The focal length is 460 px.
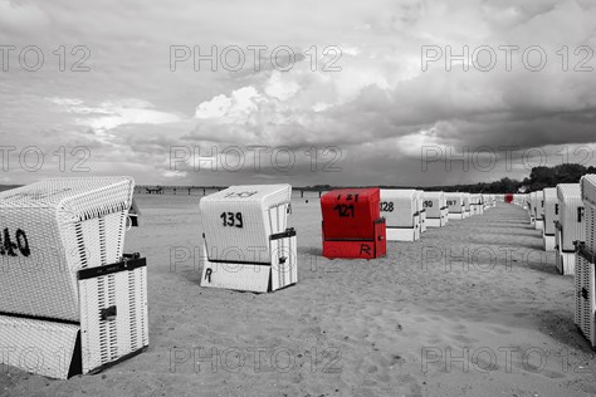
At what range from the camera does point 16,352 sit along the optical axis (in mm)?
4888

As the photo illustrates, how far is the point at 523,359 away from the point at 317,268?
258 inches

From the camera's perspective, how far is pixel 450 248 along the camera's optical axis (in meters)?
15.0

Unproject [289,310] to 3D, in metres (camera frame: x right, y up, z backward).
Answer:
(-0.13, -1.75, -7.17)

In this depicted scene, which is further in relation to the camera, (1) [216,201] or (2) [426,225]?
(2) [426,225]

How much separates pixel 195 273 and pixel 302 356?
19.3ft

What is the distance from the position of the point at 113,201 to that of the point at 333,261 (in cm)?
794

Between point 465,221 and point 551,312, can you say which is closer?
point 551,312

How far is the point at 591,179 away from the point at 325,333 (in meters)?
3.80

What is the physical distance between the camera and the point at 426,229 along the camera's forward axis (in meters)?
22.9

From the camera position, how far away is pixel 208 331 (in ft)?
20.4

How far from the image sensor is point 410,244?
16.1 m

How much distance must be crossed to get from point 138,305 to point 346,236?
8080 millimetres

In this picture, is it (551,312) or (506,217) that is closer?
(551,312)

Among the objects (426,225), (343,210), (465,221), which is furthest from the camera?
(465,221)

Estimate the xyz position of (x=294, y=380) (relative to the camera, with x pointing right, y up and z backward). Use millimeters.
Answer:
(-32, -1812, -4602)

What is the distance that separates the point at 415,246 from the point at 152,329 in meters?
10.8

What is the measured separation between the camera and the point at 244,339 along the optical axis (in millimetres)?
5848

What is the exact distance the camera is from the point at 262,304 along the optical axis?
7576 millimetres

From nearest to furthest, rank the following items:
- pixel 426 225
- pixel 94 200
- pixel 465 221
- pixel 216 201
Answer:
pixel 94 200 → pixel 216 201 → pixel 426 225 → pixel 465 221

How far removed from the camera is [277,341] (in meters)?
5.77

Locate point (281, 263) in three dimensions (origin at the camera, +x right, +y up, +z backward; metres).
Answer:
(-0.32, -1.21, -8.60)

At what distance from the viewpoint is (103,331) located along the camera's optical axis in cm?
486
